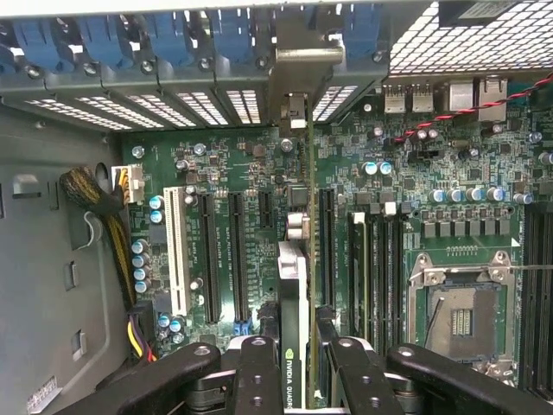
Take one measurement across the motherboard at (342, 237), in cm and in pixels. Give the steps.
Physical size: about 28.3 cm
Edge pixels: (131, 231), (538, 243)
Size in the image = sqrt((538 - 131)^2 + (243 - 231)^2) = 407 px
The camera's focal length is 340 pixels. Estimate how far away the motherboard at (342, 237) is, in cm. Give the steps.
Depth = focal length * physical size / size in the image = 340 * 28.3 / 407 = 23.6 cm
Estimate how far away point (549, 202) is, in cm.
21.8
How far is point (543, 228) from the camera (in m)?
0.231
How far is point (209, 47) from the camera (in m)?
0.116
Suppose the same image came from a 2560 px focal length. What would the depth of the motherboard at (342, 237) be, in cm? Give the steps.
Depth = focal length * physical size / size in the image = 2560 * 28.3 / 407 = 178.0 cm
